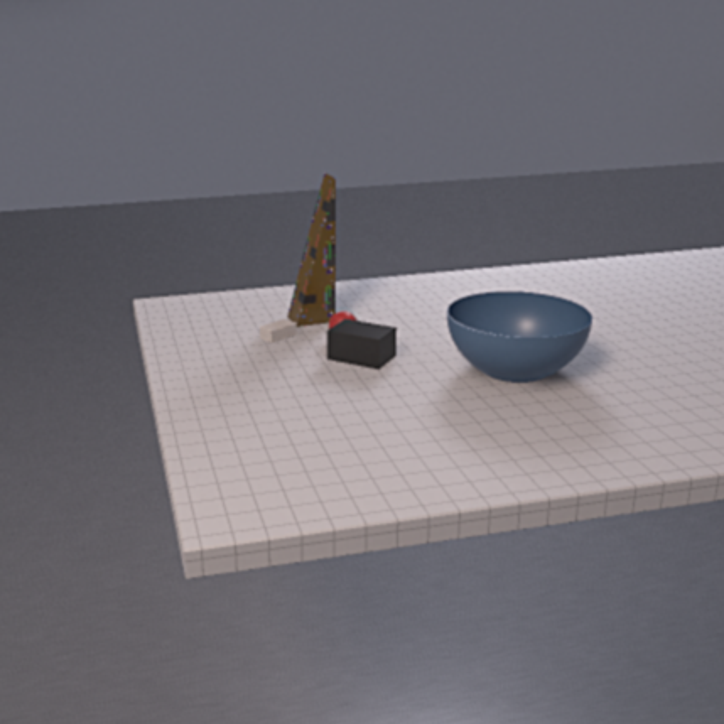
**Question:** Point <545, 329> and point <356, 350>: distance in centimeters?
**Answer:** around 24cm

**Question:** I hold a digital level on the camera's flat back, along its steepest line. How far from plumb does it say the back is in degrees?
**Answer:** around 22 deg

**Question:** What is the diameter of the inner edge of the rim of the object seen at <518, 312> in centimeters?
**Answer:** around 16cm

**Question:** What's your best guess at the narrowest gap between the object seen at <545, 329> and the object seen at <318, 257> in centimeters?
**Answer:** around 19cm

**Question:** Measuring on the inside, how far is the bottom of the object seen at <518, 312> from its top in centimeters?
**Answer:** around 7cm

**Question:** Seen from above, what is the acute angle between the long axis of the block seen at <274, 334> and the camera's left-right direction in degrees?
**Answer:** around 44 deg

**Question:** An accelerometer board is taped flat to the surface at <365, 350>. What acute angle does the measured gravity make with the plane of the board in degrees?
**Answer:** around 0 deg

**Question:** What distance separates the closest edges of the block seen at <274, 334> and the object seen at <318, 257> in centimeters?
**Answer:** around 2cm

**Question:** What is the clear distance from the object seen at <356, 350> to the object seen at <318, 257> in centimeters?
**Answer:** around 9cm

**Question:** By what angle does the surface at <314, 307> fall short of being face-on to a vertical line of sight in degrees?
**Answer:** around 90 deg

